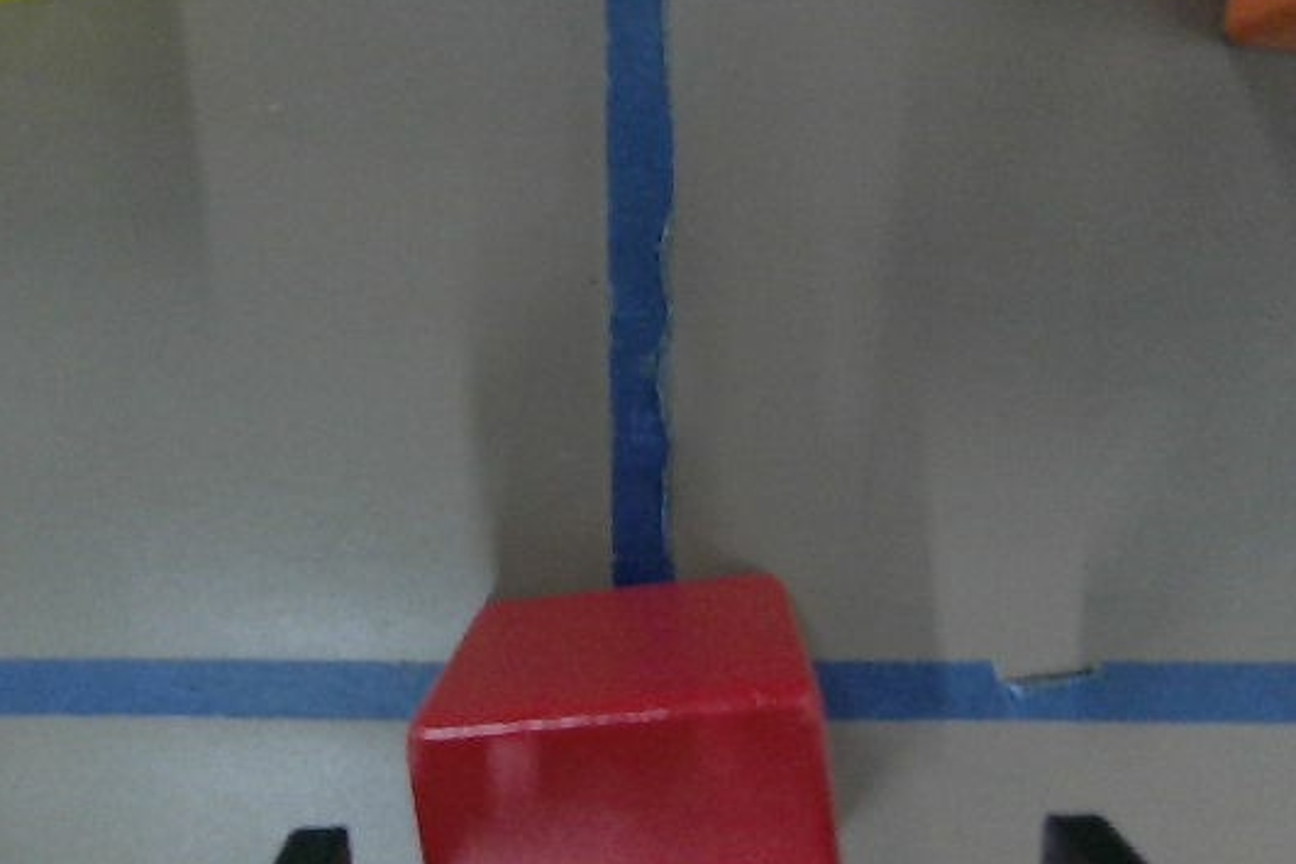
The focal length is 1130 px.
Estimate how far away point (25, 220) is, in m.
0.175
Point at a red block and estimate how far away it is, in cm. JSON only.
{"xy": [618, 760], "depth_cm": 13.2}
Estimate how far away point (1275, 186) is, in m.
0.163
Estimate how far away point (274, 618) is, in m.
0.183
